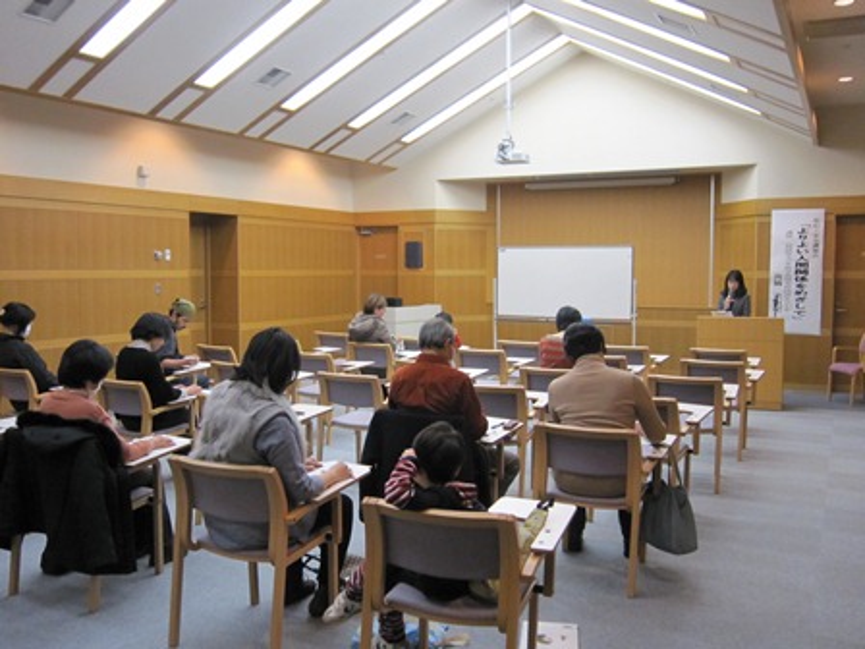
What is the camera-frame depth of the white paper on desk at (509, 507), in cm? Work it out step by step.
Opposite edges: (487, 510), (538, 500)
Real size across the view: about 18.9 cm
Size in the image = sqrt((538 - 487)^2 + (510 - 500)^2) = 52 px
Focal length: about 740 px
Depth = focal length * real size / size in the image = 740 * 18.9 / 52 = 269.0 cm
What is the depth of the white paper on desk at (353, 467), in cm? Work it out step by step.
Opposite edges: (317, 467), (370, 472)
Real size across the view: about 22.3 cm
Size in the image = sqrt((370 - 317)^2 + (472 - 467)^2) = 53 px
Depth = focal length * real size / size in the image = 740 * 22.3 / 53 = 311.4 cm
